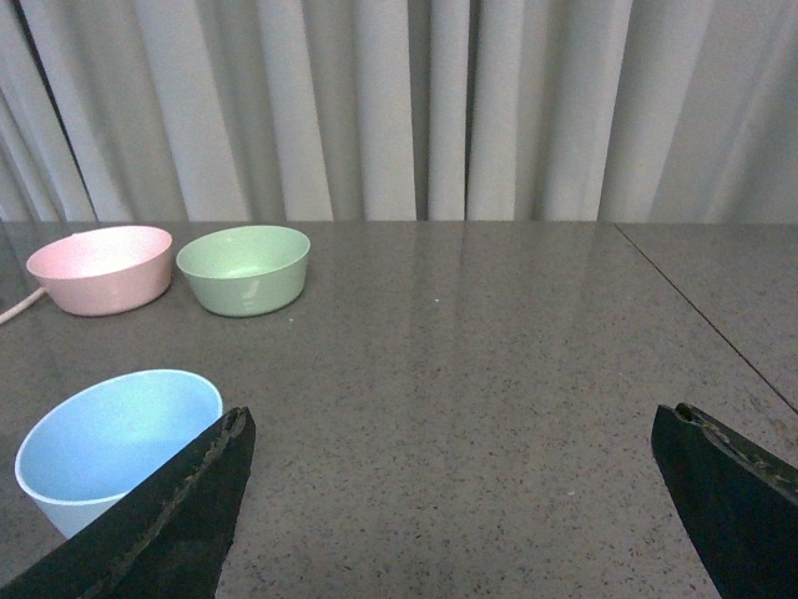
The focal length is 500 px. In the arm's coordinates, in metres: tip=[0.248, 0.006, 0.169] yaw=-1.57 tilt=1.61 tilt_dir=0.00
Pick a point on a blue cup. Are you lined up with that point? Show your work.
Blue cup: pixel (87, 454)
Where the gripper would land if lowered vertically: below the picture
Offset right in the picture ≈ -0.158 m
Offset up in the picture ≈ 0.094 m
Picture right, in the arm's axes = (cos(yaw), sin(yaw)) = (cos(-1.57), sin(-1.57)) = (0.001, -1.000)
Picture up, in the arm's axes = (-sin(yaw), cos(yaw)) = (1.000, 0.001)
Move = offset right × picture right + offset up × picture up = -0.158 × (0.001, -1.000) + 0.094 × (1.000, 0.001) = (0.094, 0.158) m
Target = tip + move = (0.248, 0.006) + (0.094, 0.158) = (0.342, 0.164) m
Distance to move = √(0.094² + 0.158²) = 0.184 m
Lined up (within 0.02 m)? 0.184 ≥ 0.02, so no
